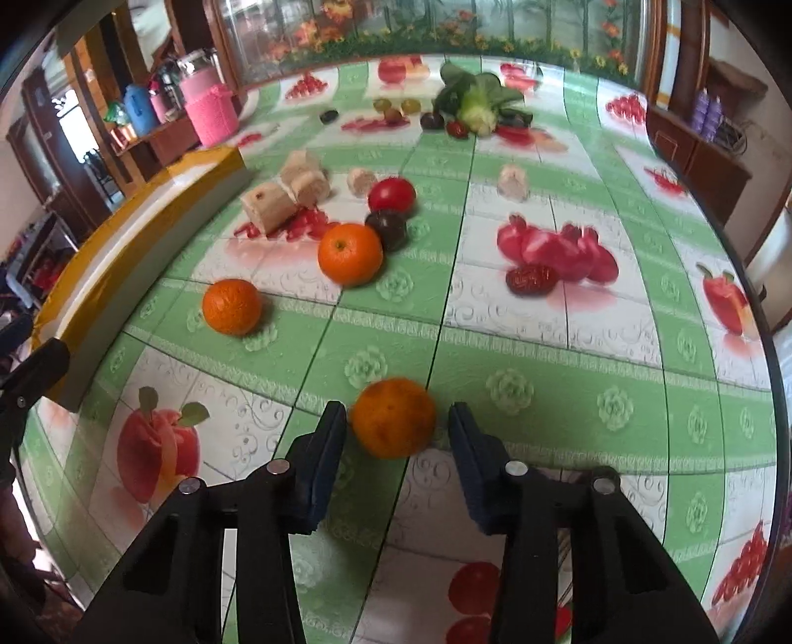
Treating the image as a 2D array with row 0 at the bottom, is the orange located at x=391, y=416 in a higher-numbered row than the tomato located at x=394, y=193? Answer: no
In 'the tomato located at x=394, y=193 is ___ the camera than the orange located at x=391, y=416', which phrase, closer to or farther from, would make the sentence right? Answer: farther from
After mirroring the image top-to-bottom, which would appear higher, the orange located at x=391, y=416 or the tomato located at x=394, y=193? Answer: the orange
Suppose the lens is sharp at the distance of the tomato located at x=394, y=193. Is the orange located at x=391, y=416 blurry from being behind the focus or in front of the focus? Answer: in front of the focus
